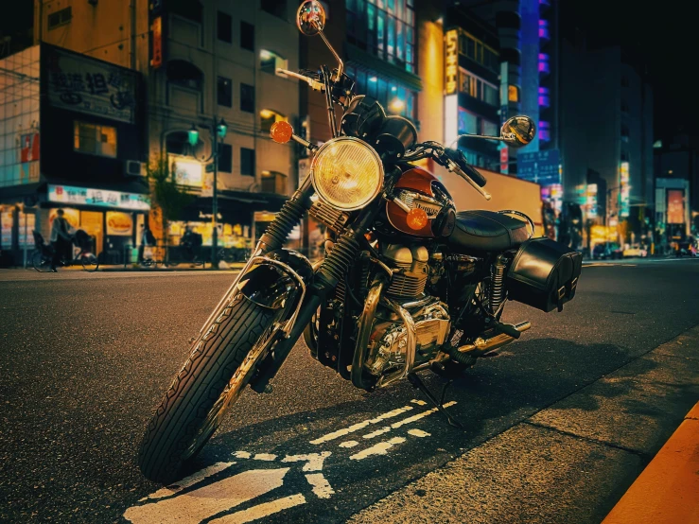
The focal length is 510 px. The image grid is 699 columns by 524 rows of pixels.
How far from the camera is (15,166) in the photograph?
76.4 ft

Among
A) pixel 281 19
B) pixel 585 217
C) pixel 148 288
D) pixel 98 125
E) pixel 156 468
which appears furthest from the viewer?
pixel 585 217

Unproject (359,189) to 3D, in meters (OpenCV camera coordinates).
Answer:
(0.05, -0.35, 2.47)

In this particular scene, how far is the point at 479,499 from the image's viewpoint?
2.21 m

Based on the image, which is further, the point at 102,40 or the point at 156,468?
the point at 102,40

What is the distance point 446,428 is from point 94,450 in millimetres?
1893

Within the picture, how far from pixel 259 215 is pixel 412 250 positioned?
88.0ft

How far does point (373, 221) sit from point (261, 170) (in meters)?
28.2

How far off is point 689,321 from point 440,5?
1547 inches

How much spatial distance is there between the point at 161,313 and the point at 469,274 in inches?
175

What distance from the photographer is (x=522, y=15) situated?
60.3 metres

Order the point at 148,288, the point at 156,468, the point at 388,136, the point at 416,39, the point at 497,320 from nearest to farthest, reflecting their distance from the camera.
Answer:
the point at 156,468
the point at 388,136
the point at 497,320
the point at 148,288
the point at 416,39

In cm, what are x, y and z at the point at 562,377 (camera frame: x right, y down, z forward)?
(174, 95, 420)

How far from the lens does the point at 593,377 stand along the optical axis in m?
4.21

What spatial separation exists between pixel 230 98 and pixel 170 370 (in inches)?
1060

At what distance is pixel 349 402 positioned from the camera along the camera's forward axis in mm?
3408

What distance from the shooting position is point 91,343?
4.76 meters

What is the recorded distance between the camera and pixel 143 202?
79.7 ft

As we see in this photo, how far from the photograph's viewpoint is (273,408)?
325 cm

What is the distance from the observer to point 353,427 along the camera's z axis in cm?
296

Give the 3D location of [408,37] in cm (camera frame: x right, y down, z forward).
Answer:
(428, -1638, 3747)

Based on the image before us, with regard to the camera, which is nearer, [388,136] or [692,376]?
[388,136]

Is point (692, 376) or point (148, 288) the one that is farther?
point (148, 288)
